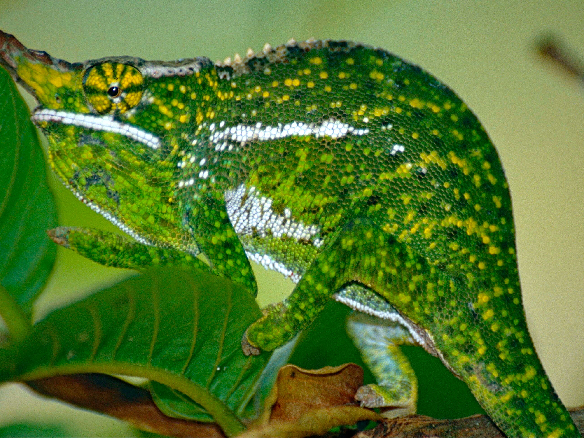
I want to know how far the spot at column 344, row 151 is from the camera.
Approximately 13.6 cm.
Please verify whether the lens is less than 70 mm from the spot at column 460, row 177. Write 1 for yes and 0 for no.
0
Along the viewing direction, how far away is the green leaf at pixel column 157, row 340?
11.8 cm.
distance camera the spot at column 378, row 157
I'd say 13.6 cm.
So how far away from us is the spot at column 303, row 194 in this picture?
It's 13.7 cm away.
